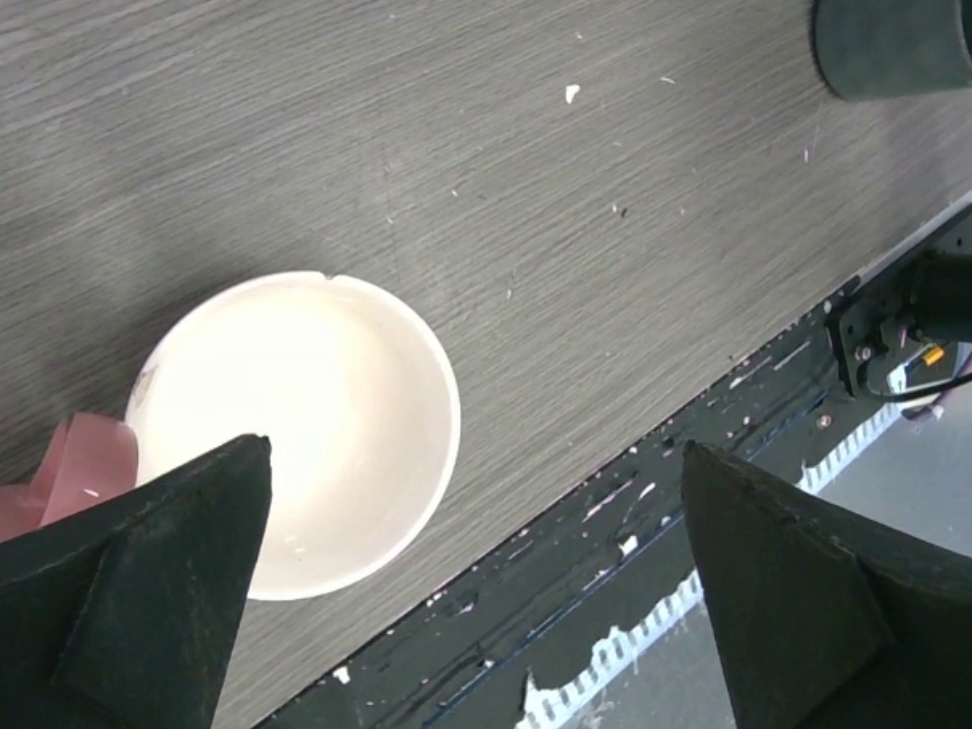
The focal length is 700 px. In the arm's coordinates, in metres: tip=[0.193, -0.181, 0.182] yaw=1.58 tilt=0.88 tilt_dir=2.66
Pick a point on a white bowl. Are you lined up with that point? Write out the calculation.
White bowl: at (303, 361)
Going straight down, the gripper lands at: (290, 369)
Gap right in the picture ≈ 0.005 m
Gap up in the picture ≈ 0.003 m
Picture right, in the arm's axes = (cos(yaw), sin(yaw)) = (cos(1.58), sin(1.58)) = (-0.009, 1.000)
Picture up, in the arm's axes = (-sin(yaw), cos(yaw)) = (-1.000, -0.009)
Move = gap right · picture right + gap up · picture up = 0.005 · (-0.009, 1.000) + 0.003 · (-1.000, -0.009) = (-0.003, 0.005) m
Goal = tip + move = (0.193, -0.181) + (-0.003, 0.005) = (0.190, -0.176) m
Length of the move = √((-0.003)² + 0.005²) = 0.006 m
Lined up (within 0.02 m)? 0.006 < 0.02, so yes
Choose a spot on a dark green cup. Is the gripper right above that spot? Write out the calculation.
Dark green cup: at (919, 34)
Going straight down, the gripper lands at: (290, 369)
Gap right in the picture ≈ 0.322 m
Gap up in the picture ≈ 0.166 m
Picture right, in the arm's axes = (cos(yaw), sin(yaw)) = (cos(1.58), sin(1.58)) = (-0.009, 1.000)
Picture up, in the arm's axes = (-sin(yaw), cos(yaw)) = (-1.000, -0.009)
Move = gap right · picture right + gap up · picture up = 0.322 · (-0.009, 1.000) + 0.166 · (-1.000, -0.009) = (-0.169, 0.321) m
Goal = tip + move = (0.193, -0.181) + (-0.169, 0.321) = (0.024, 0.140) m
Length of the move = √((-0.169)² + 0.321²) = 0.363 m
Lined up (within 0.02 m)? 0.363 ≥ 0.02, so no
